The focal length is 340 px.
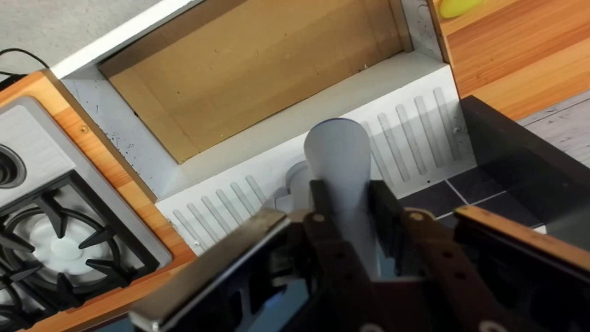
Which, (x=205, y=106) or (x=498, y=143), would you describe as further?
(x=205, y=106)

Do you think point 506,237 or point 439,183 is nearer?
point 506,237

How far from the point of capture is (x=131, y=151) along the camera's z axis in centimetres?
38.1

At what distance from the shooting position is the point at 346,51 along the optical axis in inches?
15.63

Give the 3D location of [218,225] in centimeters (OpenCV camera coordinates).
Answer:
(-8.9, 6.9, 39.3)

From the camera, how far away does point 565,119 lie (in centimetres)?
30.1

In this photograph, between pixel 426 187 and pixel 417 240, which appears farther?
pixel 426 187

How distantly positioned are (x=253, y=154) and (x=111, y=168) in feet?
0.492

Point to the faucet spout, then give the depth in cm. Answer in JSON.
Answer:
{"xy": [339, 150], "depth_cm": 17.1}

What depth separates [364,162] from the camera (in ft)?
0.564

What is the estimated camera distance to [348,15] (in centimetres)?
37.5

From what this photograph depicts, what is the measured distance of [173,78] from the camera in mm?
398

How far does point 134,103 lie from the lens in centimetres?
41.1

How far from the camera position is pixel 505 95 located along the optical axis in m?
0.319

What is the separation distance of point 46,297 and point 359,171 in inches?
16.48

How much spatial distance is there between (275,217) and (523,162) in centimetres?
21.6

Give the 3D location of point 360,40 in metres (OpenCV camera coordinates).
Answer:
(0.076, -0.145, 0.391)

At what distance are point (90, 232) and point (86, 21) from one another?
2.149 ft
